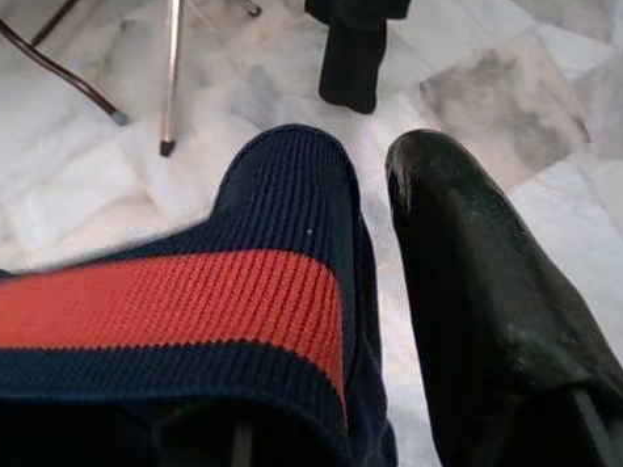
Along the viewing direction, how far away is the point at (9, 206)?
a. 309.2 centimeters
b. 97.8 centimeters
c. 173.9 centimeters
b.
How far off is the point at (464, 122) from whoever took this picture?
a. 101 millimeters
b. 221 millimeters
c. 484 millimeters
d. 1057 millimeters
d.
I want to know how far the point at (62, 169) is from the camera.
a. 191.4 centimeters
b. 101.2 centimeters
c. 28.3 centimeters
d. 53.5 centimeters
b.
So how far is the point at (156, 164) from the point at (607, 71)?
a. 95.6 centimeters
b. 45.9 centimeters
a.
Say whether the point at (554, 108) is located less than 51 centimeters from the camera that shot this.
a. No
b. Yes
a.
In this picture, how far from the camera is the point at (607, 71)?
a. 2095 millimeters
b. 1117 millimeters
b.
